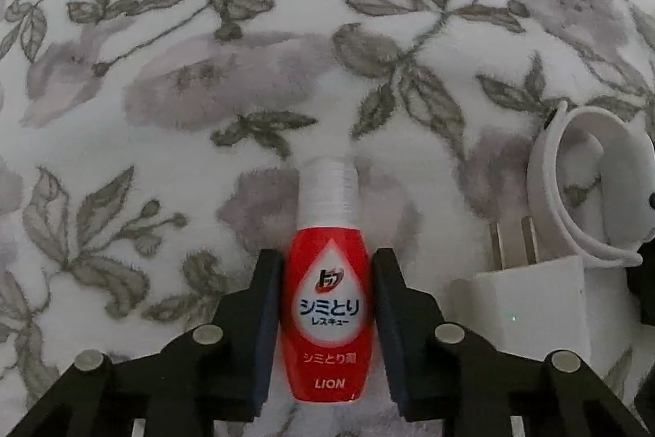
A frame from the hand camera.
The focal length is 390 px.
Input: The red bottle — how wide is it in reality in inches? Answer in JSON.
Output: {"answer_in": 1.0}
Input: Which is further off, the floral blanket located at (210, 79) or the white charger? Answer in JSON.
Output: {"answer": "floral blanket"}
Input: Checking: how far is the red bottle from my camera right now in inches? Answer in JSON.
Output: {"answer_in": 4.0}
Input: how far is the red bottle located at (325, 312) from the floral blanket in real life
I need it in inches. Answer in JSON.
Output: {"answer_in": 3.5}
